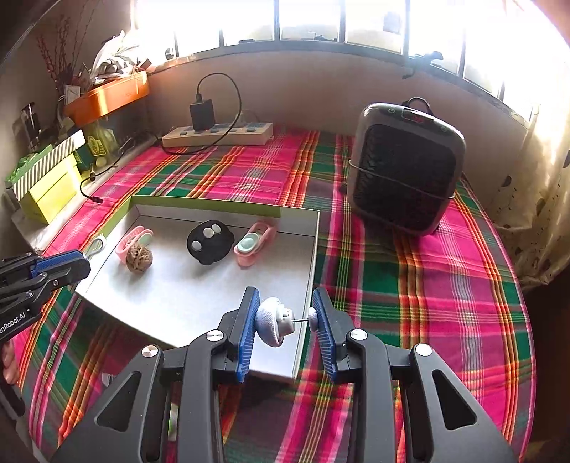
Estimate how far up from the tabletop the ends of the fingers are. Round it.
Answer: Approx. 5 cm
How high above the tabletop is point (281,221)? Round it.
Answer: Approx. 2 cm
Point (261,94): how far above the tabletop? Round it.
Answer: Approx. 8 cm
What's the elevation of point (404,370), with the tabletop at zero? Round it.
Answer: Approx. 9 cm
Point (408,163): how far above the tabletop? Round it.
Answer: Approx. 9 cm
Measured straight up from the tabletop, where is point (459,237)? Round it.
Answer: Approx. 0 cm
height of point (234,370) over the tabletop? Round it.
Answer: Approx. 9 cm
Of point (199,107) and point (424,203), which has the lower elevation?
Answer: Point (424,203)
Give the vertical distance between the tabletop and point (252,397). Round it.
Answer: Approx. 0 cm
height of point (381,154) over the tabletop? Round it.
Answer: Approx. 9 cm
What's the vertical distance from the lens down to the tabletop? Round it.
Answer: Approx. 17 cm
